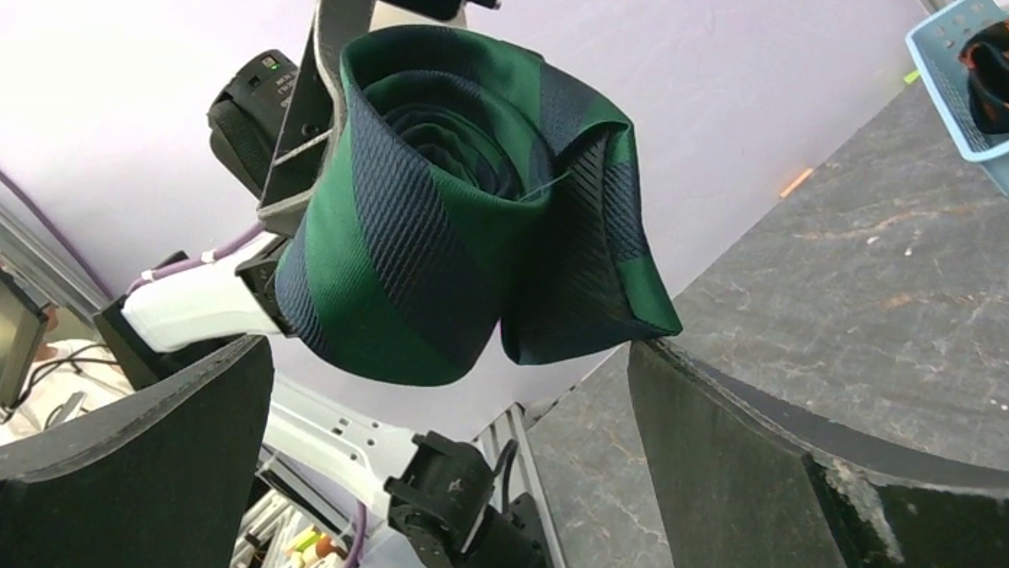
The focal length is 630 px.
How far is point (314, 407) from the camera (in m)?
0.534
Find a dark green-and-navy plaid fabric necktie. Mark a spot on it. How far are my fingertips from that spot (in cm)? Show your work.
Where the fingertips would meet: at (448, 345), depth ≈ 15.0 cm
Dark green-and-navy plaid fabric necktie: at (469, 229), depth ≈ 12.8 cm
Forward = object depth - fingertip depth = 12.8 - 15.0 = -2.2 cm
Right of the fingertips ≈ 0.4 cm
Down from the fingertips ≈ -2.6 cm
Distance = sqrt(forward^2 + right^2 + down^2) = sqrt((-2.2)^2 + 0.4^2 + (-2.6)^2) = 3.4 cm
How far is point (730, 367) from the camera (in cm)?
56.2
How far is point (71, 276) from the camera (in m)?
0.779
